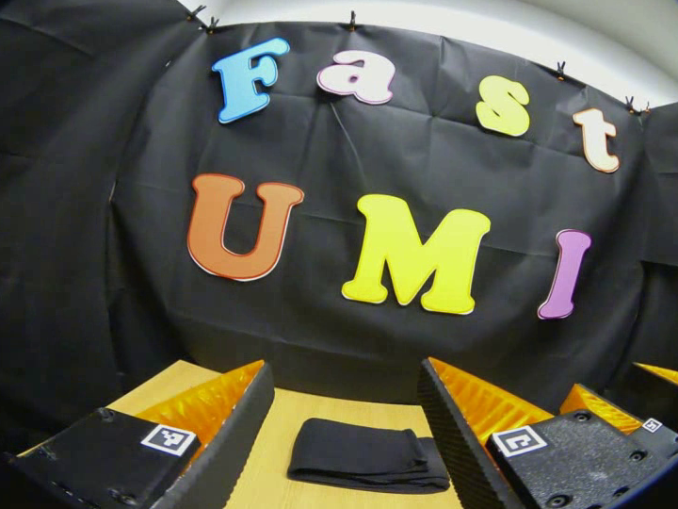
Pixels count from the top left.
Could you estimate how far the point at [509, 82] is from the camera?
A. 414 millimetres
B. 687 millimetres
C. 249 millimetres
B
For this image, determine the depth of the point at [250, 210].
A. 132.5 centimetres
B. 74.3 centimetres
B
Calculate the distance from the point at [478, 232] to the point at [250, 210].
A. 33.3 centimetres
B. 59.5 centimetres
B
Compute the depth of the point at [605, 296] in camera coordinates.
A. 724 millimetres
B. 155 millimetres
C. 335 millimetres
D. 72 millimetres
A
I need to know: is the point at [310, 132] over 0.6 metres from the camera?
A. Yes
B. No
A
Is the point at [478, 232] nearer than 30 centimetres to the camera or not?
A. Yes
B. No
B
